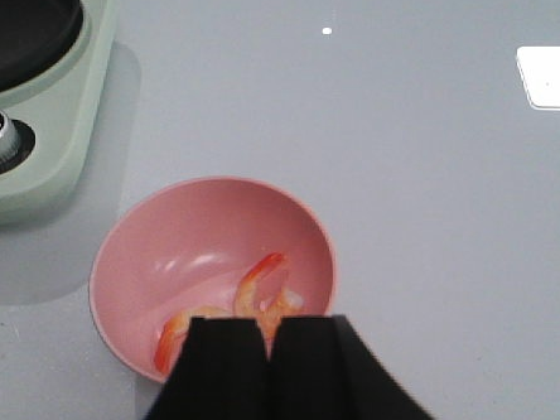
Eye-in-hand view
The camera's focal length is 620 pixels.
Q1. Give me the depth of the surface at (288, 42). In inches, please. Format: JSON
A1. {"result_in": 21.7}

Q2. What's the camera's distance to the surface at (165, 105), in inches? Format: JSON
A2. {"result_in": 19.8}

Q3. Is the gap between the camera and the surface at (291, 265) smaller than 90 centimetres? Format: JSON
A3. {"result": true}

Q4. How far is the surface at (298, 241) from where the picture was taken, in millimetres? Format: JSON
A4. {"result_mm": 379}

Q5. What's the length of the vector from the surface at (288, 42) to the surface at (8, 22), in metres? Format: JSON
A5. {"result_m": 0.232}

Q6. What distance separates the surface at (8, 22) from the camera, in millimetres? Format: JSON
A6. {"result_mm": 482}

